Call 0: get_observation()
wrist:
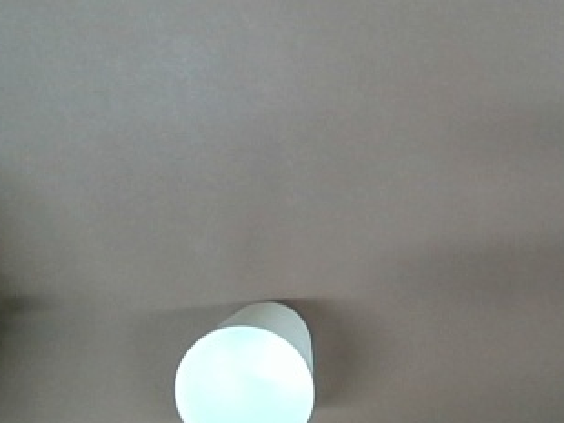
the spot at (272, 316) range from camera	43.1 cm
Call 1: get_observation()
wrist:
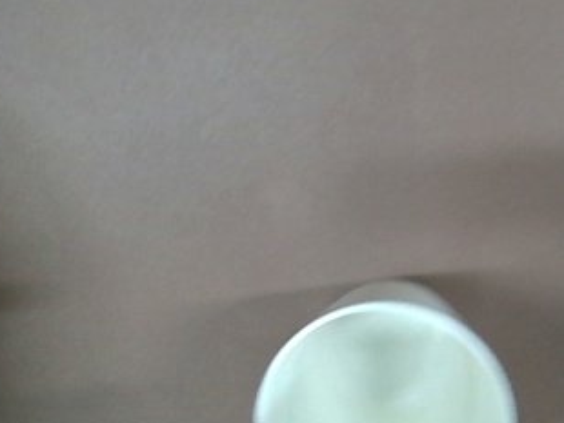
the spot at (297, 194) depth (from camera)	28.9 cm
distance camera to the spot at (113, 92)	29.8 cm
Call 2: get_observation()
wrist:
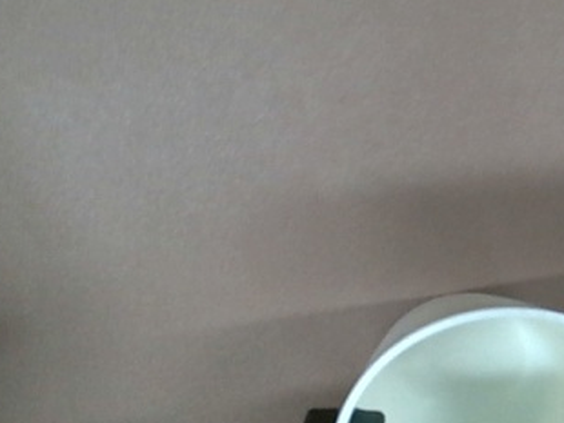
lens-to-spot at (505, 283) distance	20.5 cm
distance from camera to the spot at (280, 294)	21.6 cm
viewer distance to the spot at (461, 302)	17.9 cm
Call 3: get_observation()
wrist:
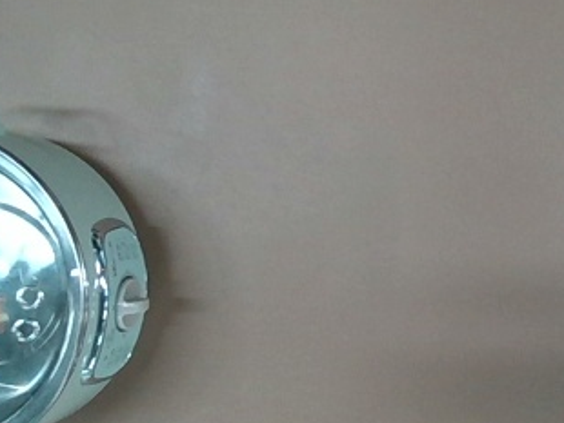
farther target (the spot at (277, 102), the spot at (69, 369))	the spot at (277, 102)
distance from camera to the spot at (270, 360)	62.0 cm
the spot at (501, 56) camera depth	59.4 cm
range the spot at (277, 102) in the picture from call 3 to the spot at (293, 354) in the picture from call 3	22.0 cm
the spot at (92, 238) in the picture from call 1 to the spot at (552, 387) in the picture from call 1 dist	20.1 cm
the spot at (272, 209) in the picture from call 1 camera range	29.2 cm
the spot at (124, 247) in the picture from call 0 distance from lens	48.1 cm
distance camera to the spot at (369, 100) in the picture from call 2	20.9 cm
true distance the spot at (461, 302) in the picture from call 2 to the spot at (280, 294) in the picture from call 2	5.9 cm
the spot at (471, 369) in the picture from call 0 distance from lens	46.0 cm
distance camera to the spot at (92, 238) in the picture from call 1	30.7 cm
